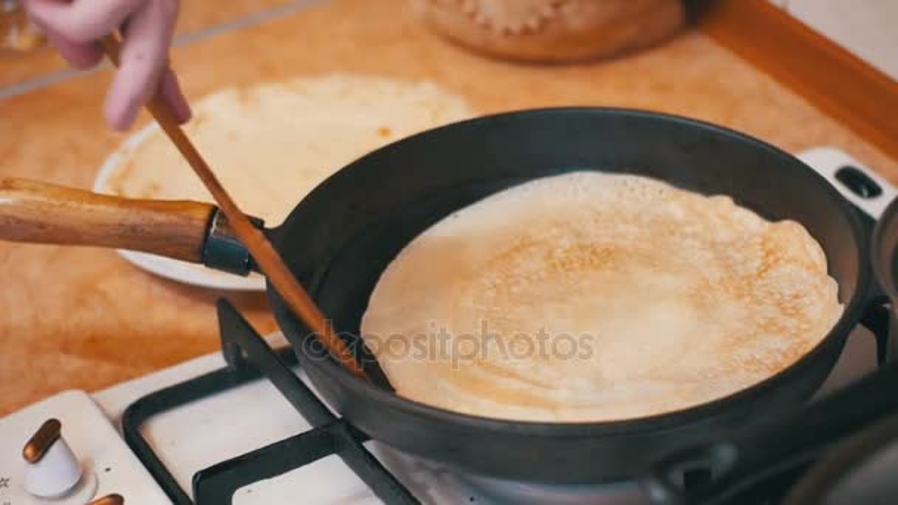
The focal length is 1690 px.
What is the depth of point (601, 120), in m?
0.812
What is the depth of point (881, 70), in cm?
89.2
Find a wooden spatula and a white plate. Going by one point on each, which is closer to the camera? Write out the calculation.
Wooden spatula: at (248, 231), depth: about 67.6 cm
White plate: at (163, 262), depth: about 83.6 cm
Compare the depths: 67.6 < 83.6
Closer to the camera: wooden spatula
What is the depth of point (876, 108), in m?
0.902
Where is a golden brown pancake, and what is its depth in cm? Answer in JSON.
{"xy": [597, 300], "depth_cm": 75.3}
